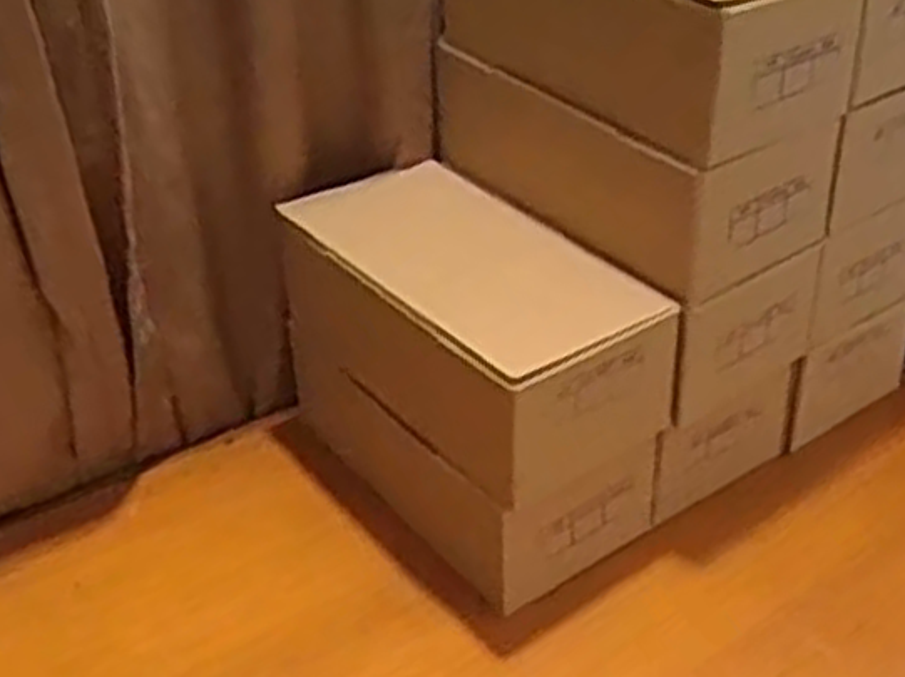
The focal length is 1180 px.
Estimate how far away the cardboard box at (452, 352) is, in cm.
82.5
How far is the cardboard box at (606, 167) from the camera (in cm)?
84.6
